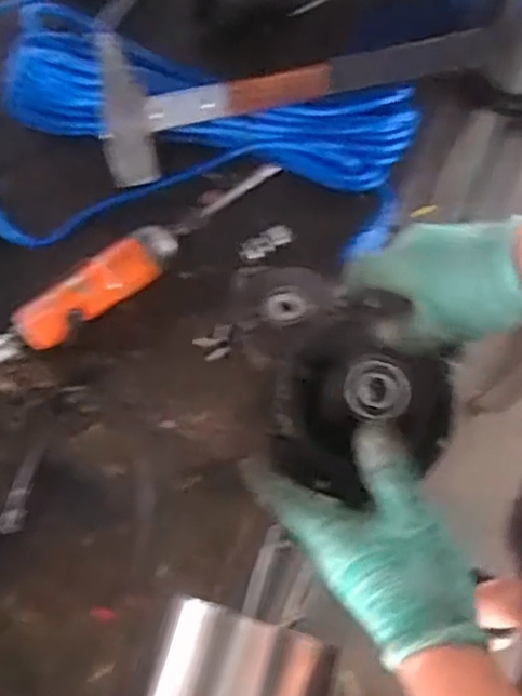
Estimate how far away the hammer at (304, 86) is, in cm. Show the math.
Edge pixels: (99, 66), (480, 64)
Real span across the view ~ 32.9 cm
Span in pixels = sqrt((480 - 99)**2 + (66 - 64)**2) = 381 px
Focal length ~ 720 px
Distance from the camera = focal length * real span / span in pixels = 720 * 32.9 / 381 = 62.2 cm
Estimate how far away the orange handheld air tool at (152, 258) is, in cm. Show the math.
Edge pixels: (20, 339), (276, 166)
Real span across the view ~ 26.7 cm
Span in pixels = sqrt((276 - 20)**2 + (339 - 166)**2) = 309 px
Distance from the camera = focal length * real span / span in pixels = 720 * 26.7 / 309 = 62.2 cm
